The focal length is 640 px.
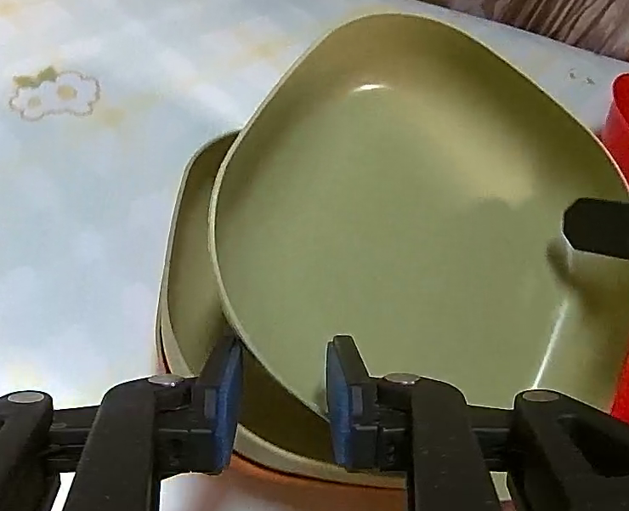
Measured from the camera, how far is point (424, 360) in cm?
18.7

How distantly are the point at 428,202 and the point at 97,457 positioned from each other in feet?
0.495

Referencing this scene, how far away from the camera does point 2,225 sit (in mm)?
241

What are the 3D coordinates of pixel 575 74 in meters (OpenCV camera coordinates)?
(0.216, -0.144, 0.477)

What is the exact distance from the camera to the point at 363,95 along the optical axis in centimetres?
20.2

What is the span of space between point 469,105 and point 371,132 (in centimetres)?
3.9

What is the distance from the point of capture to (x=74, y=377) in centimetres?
21.9

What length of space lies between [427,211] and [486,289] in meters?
0.033

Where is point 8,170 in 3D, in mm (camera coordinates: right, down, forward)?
(-135, -36, 257)

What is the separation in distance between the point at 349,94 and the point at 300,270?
0.201ft

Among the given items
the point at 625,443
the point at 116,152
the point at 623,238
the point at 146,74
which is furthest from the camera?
the point at 146,74

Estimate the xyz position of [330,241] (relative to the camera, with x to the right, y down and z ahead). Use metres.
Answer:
(0.005, -0.004, 0.187)

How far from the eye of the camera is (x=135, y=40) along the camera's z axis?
332 mm

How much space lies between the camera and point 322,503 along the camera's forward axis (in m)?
0.215

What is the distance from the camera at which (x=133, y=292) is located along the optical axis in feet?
0.806

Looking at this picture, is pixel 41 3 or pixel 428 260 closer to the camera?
pixel 428 260

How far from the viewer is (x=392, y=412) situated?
0.107m

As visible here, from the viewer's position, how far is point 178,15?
357 millimetres

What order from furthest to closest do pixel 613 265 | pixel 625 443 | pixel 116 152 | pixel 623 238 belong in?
pixel 116 152
pixel 613 265
pixel 623 238
pixel 625 443

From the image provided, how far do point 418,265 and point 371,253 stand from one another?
0.055 feet

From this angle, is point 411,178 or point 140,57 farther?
point 140,57

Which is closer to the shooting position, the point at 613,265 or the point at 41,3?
the point at 613,265

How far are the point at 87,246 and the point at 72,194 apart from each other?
0.092 ft
